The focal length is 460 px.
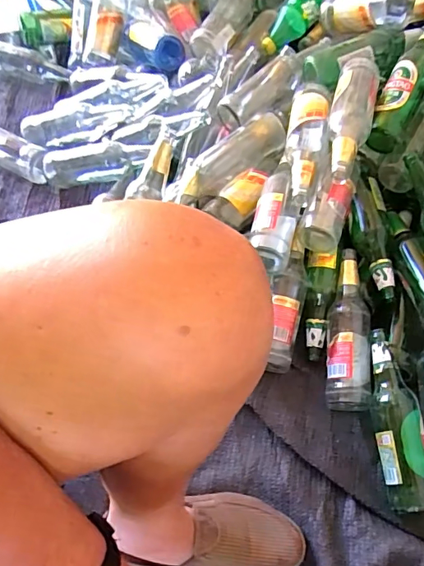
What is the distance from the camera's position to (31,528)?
9.91 inches

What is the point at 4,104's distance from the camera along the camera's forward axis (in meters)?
1.16

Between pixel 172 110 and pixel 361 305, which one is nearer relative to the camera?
pixel 361 305

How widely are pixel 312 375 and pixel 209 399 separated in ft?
1.65

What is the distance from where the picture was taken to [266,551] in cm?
54.8

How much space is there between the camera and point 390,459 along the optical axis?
594 mm

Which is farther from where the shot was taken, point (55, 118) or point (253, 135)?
point (55, 118)

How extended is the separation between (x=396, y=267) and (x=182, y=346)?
60.6 centimetres

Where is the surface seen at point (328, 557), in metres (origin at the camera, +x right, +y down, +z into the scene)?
(0.149, 0.354, 0.551)

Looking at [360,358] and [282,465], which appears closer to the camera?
[282,465]

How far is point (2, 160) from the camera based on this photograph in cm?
101.1

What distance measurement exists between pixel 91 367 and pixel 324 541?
0.49m

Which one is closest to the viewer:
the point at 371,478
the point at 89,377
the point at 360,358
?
the point at 89,377

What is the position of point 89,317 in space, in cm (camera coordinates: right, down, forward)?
(-5.7, 1.8, 22.5)

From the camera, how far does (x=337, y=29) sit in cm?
92.5

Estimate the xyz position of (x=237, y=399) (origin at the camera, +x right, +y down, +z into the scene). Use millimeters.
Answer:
(17, 76, 293)

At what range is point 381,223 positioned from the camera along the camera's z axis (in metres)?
0.75

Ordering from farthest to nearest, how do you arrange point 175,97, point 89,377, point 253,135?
1. point 175,97
2. point 253,135
3. point 89,377

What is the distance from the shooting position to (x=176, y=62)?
1020 millimetres

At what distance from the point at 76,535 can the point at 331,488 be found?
0.46m

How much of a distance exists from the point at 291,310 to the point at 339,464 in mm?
242

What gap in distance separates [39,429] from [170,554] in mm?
346

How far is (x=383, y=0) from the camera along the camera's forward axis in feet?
2.73
